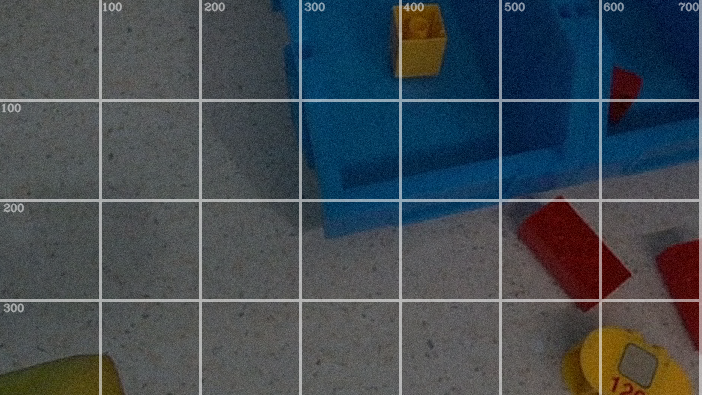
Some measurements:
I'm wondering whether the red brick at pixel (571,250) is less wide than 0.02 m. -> no
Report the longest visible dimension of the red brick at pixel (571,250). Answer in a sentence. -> The length of the red brick at pixel (571,250) is about 0.063 m.
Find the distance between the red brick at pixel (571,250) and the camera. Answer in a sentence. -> The distance between the lens and the red brick at pixel (571,250) is 0.351 m.
